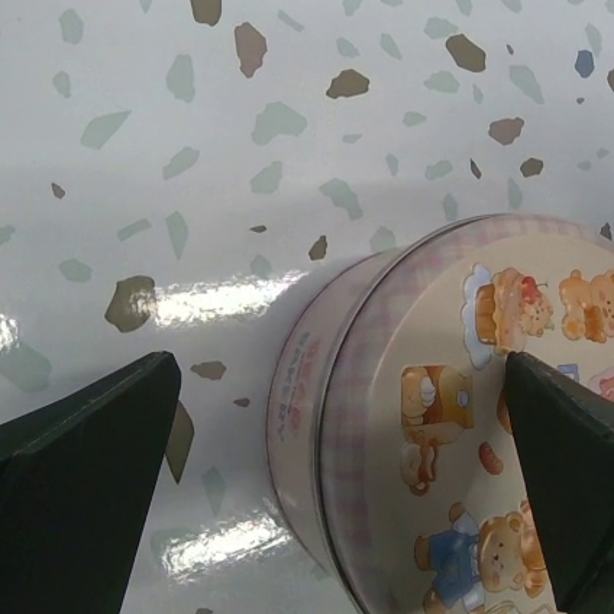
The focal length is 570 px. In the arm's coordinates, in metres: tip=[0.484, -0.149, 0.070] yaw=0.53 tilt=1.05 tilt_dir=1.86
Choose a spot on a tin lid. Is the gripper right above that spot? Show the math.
Tin lid: pixel (429, 520)
Going straight down, the gripper lands at: (338, 364)
Error right in the picture ~ 0.019 m
Error up in the picture ~ -0.038 m
Picture right, in the arm's axes = (cos(yaw), sin(yaw)) = (cos(0.53), sin(0.53)) = (0.863, 0.506)
Picture up, in the arm's axes = (-sin(yaw), cos(yaw)) = (-0.506, 0.863)
Move = error right * picture right + error up * picture up = 0.019 * (0.863, 0.506) + (-0.038) * (-0.506, 0.863) = (0.036, -0.023) m
Goal = tip + move = (0.484, -0.149) + (0.036, -0.023) = (0.520, -0.172) m
Distance to move = sqrt(0.036**2 + (-0.023)**2) = 0.043 m
Lined up (within 0.02 m)? 0.043 >= 0.02, so no
